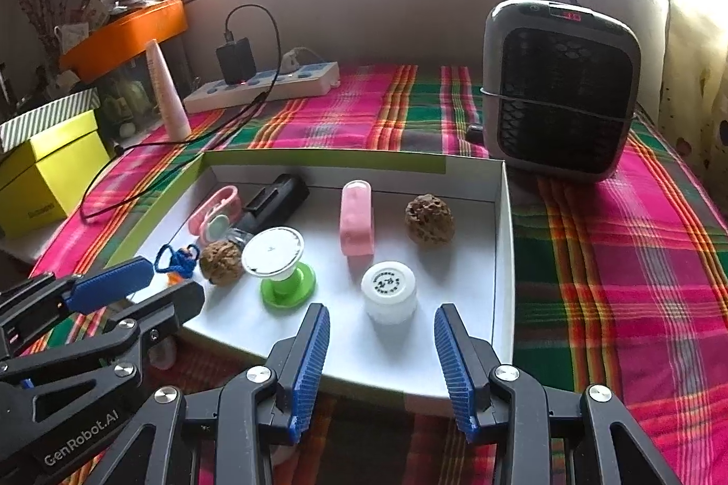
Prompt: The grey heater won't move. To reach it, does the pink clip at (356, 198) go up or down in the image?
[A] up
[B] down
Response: A

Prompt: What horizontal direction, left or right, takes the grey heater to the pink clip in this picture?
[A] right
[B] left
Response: B

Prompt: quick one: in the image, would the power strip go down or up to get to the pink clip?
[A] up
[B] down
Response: B

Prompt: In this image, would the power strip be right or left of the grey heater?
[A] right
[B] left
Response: B

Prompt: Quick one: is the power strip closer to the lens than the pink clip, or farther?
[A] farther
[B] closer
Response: A

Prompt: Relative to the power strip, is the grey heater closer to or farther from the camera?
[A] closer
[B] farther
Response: A

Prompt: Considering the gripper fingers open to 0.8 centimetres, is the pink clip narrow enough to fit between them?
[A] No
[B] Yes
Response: A

